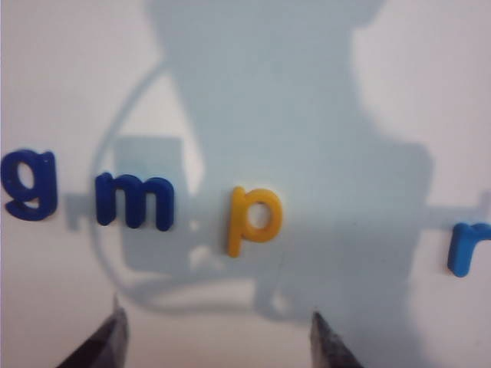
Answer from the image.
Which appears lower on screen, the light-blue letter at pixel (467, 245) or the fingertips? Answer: In the picture, the fingertips appear lower than the light-blue letter at pixel (467, 245).
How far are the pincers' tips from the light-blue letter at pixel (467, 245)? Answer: It's 11.4 cm.
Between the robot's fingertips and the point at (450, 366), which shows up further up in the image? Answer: The robot's fingertips are further up in the image.
